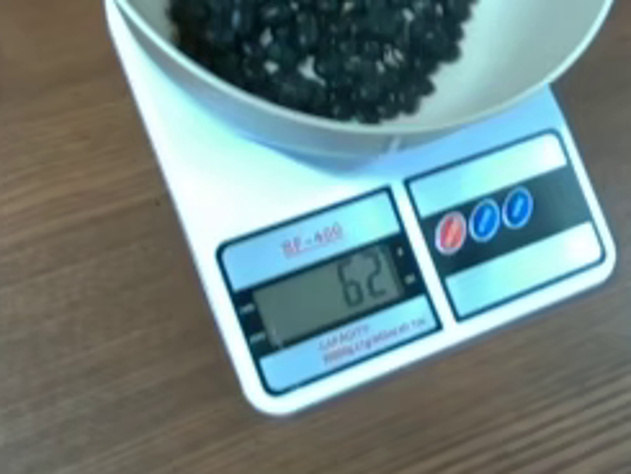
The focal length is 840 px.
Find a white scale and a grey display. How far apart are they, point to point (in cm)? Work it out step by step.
White scale: pixel (385, 256), depth ≈ 29.9 cm
Grey display: pixel (346, 289), depth ≈ 29.4 cm
Gap in the image plane ≈ 1.8 cm
Depth gap = 29.9 − 29.4 = 0.5 cm
Straight-line distance = √(gap in the image plane² + depth gap²) = √(1.8² + 0.5²) = 1.9 cm
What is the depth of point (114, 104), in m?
0.316
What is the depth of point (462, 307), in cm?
30.3
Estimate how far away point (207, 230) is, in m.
0.287
